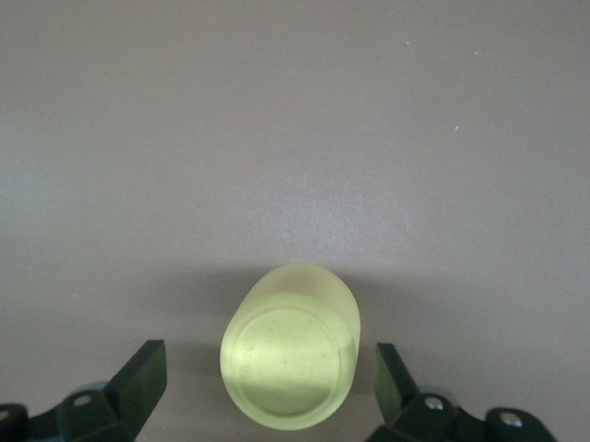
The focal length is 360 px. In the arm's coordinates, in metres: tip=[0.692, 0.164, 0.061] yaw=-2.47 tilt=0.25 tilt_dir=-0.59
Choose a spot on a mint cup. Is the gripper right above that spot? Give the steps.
Mint cup: pixel (289, 345)
Where the gripper would land: (273, 352)
Offset right in the image ≈ 0.009 m
Offset up in the image ≈ 0.007 m
Image right, in the arm's axes = (cos(yaw), sin(yaw)) = (cos(-2.47), sin(-2.47)) = (-0.783, -0.622)
Image up, in the arm's axes = (-sin(yaw), cos(yaw)) = (0.622, -0.783)
Move = offset right · image right + offset up · image up = 0.009 · (-0.783, -0.622) + 0.007 · (0.622, -0.783) = (-0.003, -0.011) m
Target = tip + move = (0.692, 0.164) + (-0.003, -0.011) = (0.689, 0.153) m
Distance to move = √((-0.003)² + (-0.011)²) = 0.011 m
Lined up (within 0.02 m)? 0.011 < 0.02, so yes
